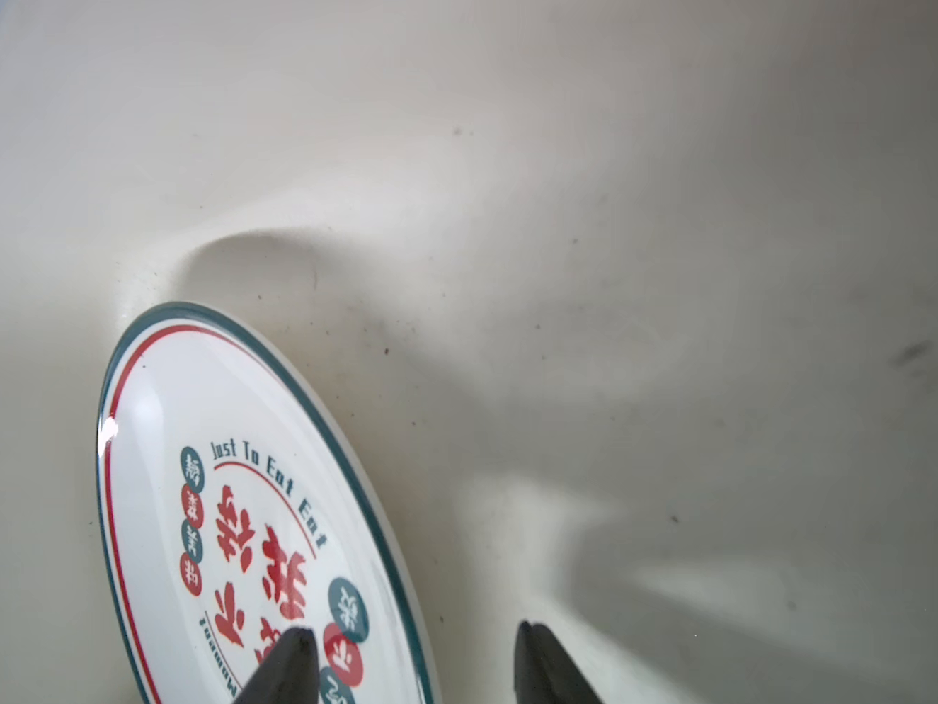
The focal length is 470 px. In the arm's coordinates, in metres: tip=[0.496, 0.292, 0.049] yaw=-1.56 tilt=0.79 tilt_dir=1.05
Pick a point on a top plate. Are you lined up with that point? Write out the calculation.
Top plate: at (246, 534)
Spot straight below the gripper: (482, 587)
Gap right in the picture: about -0.097 m
Gap up in the picture: about -0.012 m (measured parallel to the ground, though from here the point appears above the landing spot)
Picture right, in the arm's axes = (cos(yaw), sin(yaw)) = (cos(-1.56), sin(-1.56)) = (0.011, -1.000)
Picture up, in the arm's axes = (-sin(yaw), cos(yaw)) = (1.000, 0.011)
Move = gap right * picture right + gap up * picture up = -0.097 * (0.011, -1.000) + (-0.012) * (1.000, 0.011) = (-0.013, 0.097) m
Goal = tip + move = (0.496, 0.292) + (-0.013, 0.097) = (0.483, 0.389) m
Length of the move = sqrt((-0.013)^2 + 0.097^2) = 0.098 m
Lined up (within 0.02 m)? 0.098 >= 0.02, so no
